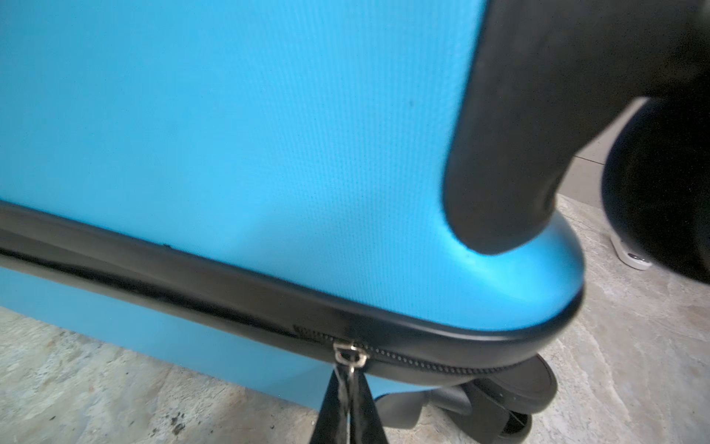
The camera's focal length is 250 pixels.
The camera sees the surface at (513, 319) at a depth of 64 mm.
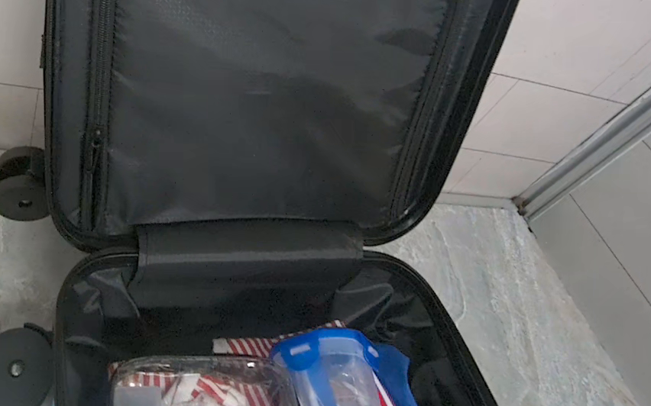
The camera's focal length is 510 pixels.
The camera sees the surface at (261, 382) at a depth of 441 mm.
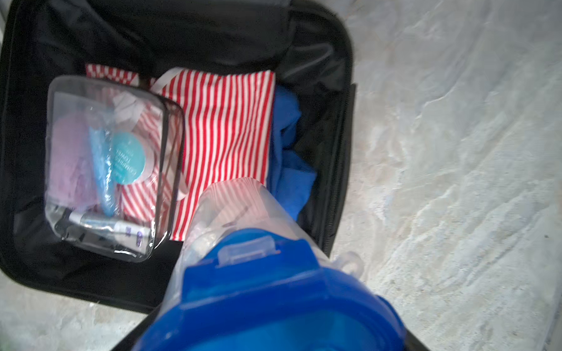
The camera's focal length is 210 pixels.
The camera sees the surface at (191, 61) at a depth of 295 mm.
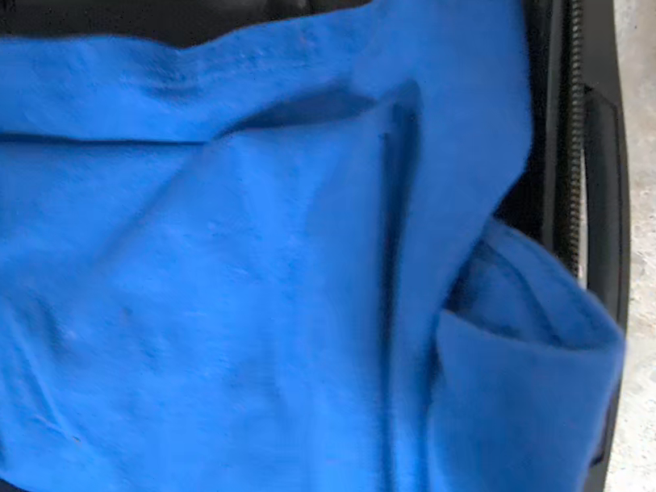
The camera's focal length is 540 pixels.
The camera sees the surface at (177, 101) at a depth of 211 mm.
